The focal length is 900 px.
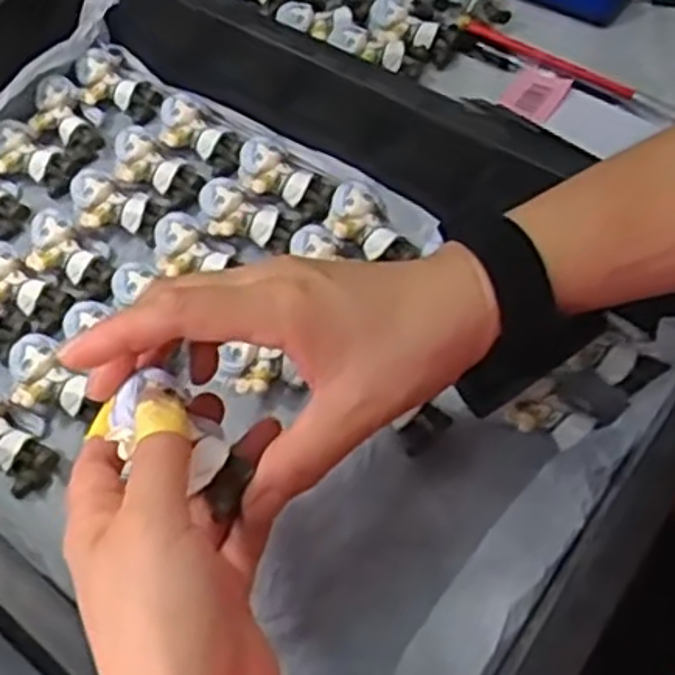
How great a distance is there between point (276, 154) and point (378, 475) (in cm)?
18.7

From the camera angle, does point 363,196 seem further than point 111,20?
No

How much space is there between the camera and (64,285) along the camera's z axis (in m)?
0.481

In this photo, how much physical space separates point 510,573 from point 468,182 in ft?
0.647

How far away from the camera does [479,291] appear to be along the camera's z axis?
333mm

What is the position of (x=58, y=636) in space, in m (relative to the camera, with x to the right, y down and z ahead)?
(-0.098, 0.104, 0.318)

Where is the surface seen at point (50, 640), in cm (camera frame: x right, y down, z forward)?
(-10.0, 10.5, 31.6)

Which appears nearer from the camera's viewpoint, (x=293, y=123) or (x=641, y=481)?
(x=641, y=481)

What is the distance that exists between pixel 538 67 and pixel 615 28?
2.02 inches

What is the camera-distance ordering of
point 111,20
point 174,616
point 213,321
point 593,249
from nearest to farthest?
point 174,616, point 213,321, point 593,249, point 111,20

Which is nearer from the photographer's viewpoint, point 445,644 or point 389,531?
point 445,644

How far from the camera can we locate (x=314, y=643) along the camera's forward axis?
397 millimetres

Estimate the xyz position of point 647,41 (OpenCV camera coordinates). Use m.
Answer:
(0.182, -0.175, 0.538)

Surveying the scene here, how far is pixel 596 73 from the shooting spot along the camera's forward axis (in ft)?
1.732

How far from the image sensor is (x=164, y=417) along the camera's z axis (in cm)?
31.0

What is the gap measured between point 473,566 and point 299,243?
7.22 inches

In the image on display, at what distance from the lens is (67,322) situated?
17.74 inches

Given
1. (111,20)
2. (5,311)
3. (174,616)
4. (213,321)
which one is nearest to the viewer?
(174,616)

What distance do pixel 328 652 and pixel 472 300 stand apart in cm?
16.8

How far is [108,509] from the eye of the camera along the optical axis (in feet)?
0.996

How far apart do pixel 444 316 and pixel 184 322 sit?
0.092 metres

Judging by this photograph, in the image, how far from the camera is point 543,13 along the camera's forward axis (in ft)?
1.834

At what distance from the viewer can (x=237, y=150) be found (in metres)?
0.517
